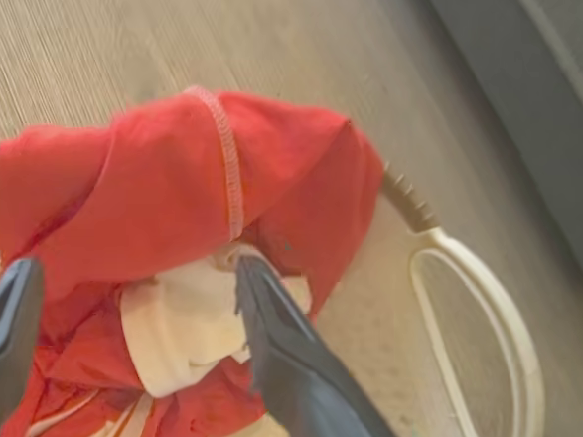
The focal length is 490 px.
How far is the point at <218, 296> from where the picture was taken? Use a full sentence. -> In this image, the depth of the point at <218, 296> is roughly 10 in.
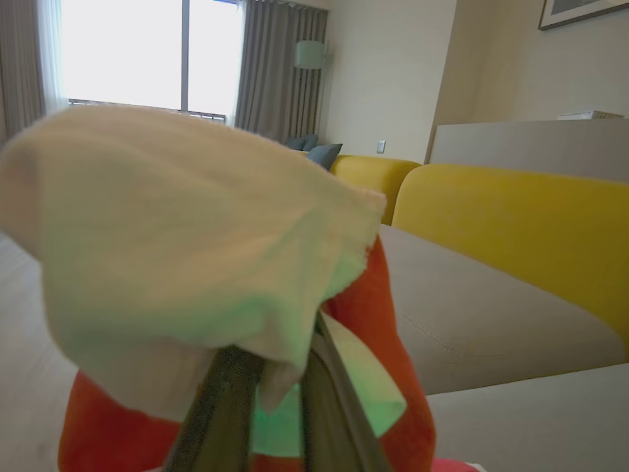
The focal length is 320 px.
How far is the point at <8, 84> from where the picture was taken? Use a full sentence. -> In this image, the depth of the point at <8, 84> is roughly 96 in.
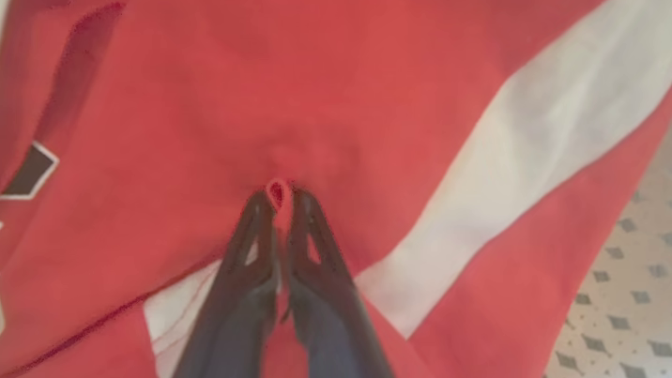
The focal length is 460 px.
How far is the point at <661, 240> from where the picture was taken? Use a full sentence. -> In this image, the depth of the point at <661, 240> is roughly 7 in.
